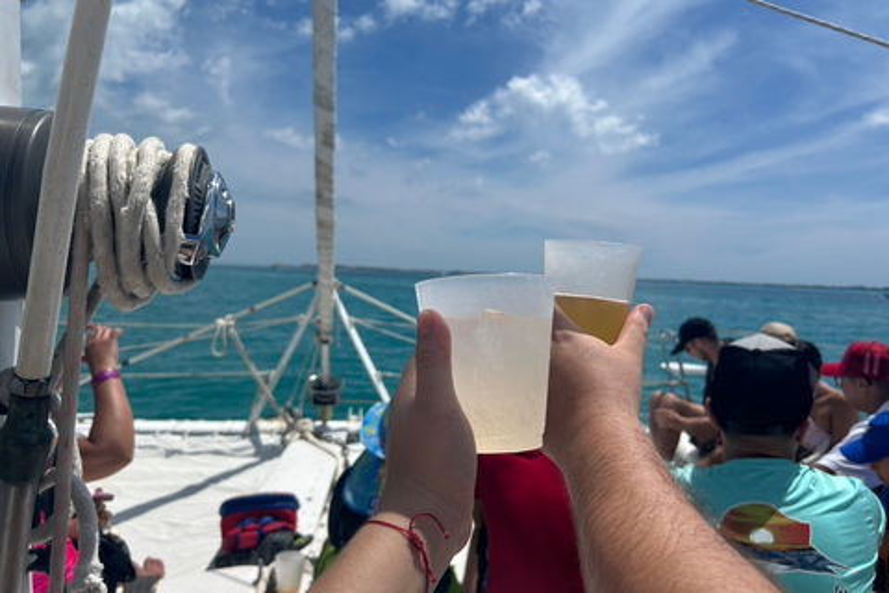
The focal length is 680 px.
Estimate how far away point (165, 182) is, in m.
0.328
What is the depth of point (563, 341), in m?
0.423
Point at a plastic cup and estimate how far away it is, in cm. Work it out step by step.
Position in the image: (497, 353)
Endpoints: (482, 275), (517, 451)
Size in the image = √((517 - 482)² + (451 - 275)²) = 179 px
True size ≈ 10.5 cm
Depth = focal length · true size / size in the image = 680 · 10.5 / 179 = 39.9 cm
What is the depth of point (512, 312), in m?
0.399
